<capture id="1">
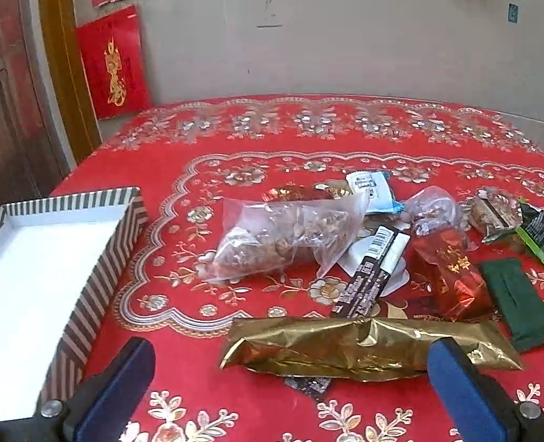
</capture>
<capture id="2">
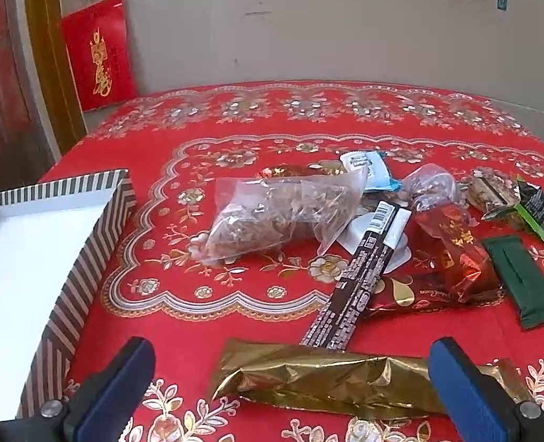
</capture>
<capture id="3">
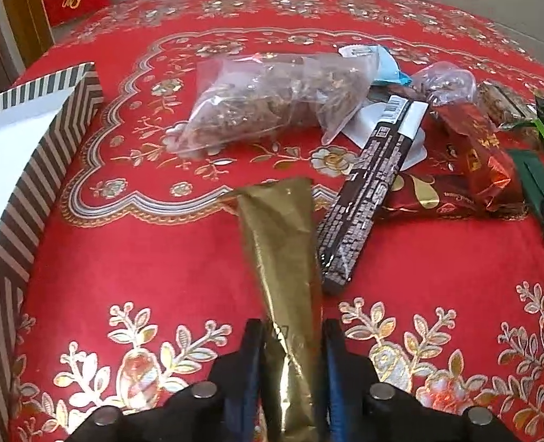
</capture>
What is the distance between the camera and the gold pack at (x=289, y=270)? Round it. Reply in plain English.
Roughly 11 cm from the viewpoint.
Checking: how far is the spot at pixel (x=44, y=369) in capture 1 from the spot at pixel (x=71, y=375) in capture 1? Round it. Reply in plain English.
Close to 4 cm.
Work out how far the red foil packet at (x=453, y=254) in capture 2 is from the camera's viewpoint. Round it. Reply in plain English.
That's 19 cm.
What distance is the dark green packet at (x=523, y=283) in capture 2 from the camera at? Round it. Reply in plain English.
Estimated at 19 cm.
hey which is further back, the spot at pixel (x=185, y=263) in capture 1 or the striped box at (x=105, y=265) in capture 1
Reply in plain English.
The spot at pixel (x=185, y=263) in capture 1 is the farther one.
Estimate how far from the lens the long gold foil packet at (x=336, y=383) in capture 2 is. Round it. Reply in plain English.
Around 13 cm.
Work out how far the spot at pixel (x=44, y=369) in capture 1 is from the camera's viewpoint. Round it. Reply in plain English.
Close to 18 cm.
